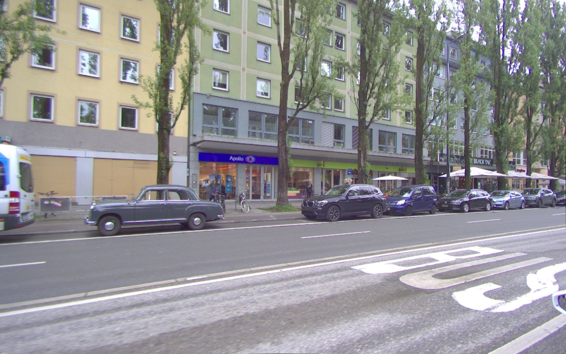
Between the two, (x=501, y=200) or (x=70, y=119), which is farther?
(x=501, y=200)

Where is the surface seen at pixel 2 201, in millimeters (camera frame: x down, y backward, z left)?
(561, -7570, 7371)

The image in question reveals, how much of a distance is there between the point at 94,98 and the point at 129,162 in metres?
4.27

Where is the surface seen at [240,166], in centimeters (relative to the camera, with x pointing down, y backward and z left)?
(-98, -2278, 354)

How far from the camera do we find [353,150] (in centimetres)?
2619

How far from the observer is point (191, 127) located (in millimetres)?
21034

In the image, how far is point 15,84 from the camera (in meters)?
16.3

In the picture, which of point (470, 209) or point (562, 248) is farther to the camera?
point (470, 209)

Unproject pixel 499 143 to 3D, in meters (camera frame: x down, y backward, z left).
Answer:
(-3.73, -31.62, -23.39)

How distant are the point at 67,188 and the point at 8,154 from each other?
11230 millimetres

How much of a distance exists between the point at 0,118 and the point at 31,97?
1855 millimetres

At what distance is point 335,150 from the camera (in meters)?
25.5

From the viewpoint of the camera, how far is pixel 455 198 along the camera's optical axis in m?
18.7

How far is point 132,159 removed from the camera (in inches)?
753

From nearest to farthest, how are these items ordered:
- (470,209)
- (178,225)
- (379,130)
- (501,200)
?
(178,225) → (470,209) → (501,200) → (379,130)

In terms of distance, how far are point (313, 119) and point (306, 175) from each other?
23.2 feet

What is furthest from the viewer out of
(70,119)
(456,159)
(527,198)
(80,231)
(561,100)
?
(561,100)

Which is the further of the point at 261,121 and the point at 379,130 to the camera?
the point at 379,130

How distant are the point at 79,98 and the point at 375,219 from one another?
1852 centimetres

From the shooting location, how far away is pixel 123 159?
61.8 ft

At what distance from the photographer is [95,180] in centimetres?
1807

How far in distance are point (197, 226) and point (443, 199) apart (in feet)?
52.6

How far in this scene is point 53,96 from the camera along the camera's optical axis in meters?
17.2
